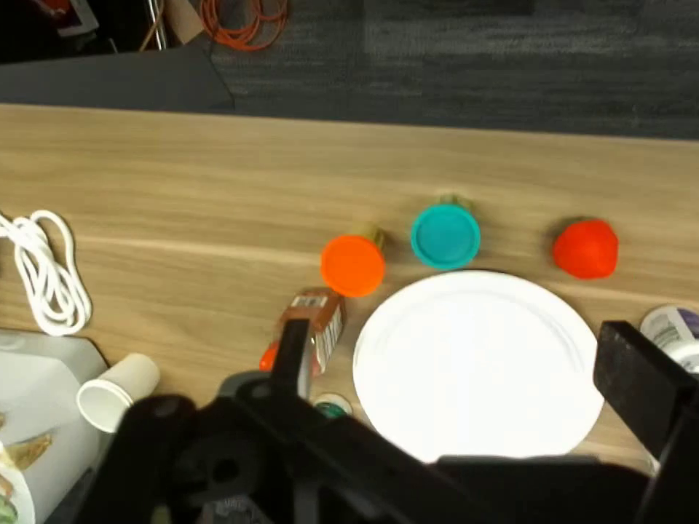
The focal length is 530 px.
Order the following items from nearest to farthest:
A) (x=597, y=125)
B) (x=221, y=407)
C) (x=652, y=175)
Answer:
1. (x=221, y=407)
2. (x=652, y=175)
3. (x=597, y=125)

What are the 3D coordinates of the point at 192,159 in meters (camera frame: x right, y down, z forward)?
(-0.139, -0.091, 0.476)

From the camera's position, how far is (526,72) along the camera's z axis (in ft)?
4.542

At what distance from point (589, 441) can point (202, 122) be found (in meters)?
0.455

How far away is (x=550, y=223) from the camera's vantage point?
42.5cm

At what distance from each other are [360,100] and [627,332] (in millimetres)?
1464

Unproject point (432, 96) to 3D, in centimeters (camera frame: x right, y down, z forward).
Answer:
(22.7, -45.6, 146.9)

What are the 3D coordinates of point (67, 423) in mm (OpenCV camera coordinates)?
(-282, 161, 536)

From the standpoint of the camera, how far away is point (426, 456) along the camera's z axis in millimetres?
522

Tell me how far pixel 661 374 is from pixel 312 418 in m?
0.085

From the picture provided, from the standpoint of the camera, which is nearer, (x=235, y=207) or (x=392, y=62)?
(x=235, y=207)

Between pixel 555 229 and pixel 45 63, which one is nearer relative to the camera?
pixel 555 229

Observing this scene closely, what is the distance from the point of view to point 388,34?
4.695 ft

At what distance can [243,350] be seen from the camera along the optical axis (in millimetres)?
550

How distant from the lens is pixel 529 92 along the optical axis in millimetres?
1403

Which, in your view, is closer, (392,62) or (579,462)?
(579,462)

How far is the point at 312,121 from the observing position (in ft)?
1.435

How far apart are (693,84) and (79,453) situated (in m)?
1.493

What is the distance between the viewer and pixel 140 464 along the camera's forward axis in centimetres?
9.2

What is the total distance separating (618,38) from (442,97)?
444mm

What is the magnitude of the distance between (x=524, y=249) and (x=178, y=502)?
39.0cm

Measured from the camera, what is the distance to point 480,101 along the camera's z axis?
1442 millimetres

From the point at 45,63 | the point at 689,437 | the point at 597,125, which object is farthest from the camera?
the point at 597,125
